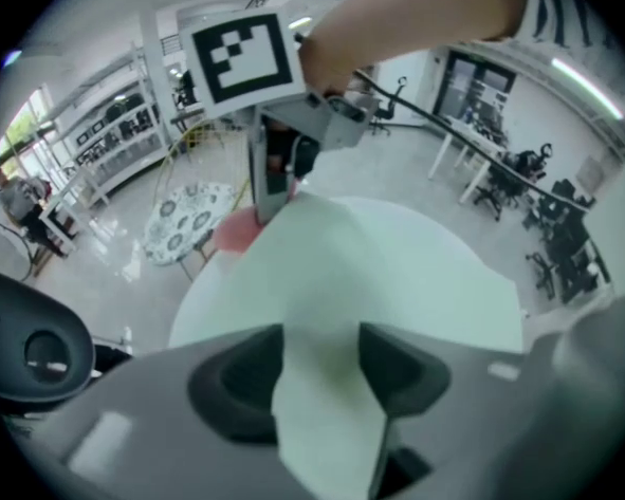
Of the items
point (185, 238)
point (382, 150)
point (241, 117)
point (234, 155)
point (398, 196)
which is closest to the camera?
point (241, 117)

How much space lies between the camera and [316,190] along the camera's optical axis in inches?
55.14

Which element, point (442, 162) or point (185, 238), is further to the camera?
point (442, 162)

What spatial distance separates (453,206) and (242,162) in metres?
2.414

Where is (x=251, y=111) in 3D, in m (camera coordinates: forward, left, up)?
(0.081, 0.041, 0.090)

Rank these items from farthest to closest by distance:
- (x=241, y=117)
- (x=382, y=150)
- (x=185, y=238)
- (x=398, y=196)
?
(x=382, y=150)
(x=398, y=196)
(x=185, y=238)
(x=241, y=117)

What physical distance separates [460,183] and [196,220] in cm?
295.7

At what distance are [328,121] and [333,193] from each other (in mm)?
1359

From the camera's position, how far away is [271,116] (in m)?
0.084

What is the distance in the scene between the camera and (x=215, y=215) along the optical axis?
0.500m

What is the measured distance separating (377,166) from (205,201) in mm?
1849

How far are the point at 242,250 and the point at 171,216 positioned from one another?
1.923 ft

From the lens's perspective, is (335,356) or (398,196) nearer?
(335,356)

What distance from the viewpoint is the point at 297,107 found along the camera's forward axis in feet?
0.276

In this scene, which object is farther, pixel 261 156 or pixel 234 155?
pixel 234 155

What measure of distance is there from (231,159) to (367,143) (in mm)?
1935

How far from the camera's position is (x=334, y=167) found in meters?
1.645

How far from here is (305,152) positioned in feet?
0.456

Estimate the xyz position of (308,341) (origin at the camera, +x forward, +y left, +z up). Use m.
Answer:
(0.101, 0.003, -0.063)

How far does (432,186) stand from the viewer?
1.563m

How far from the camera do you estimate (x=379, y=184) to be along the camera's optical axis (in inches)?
59.23

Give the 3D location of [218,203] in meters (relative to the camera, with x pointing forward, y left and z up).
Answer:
(0.537, 0.351, 0.172)

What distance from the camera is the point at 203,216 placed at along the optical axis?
512 mm
